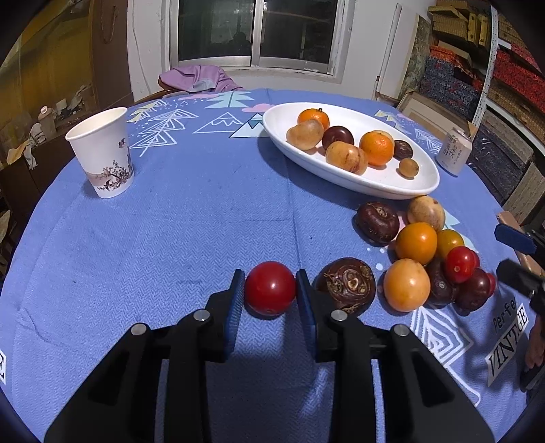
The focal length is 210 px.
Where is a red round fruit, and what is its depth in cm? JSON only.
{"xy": [269, 288], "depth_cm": 10.8}
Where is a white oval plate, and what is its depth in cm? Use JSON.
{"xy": [360, 123], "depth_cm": 32.4}
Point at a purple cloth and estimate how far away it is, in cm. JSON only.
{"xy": [196, 77], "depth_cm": 79.6}
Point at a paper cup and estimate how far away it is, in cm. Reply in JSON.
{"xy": [99, 140], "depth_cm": 13.4}
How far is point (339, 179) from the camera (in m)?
0.179
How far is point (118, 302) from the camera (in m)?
0.112
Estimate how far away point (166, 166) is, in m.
0.223
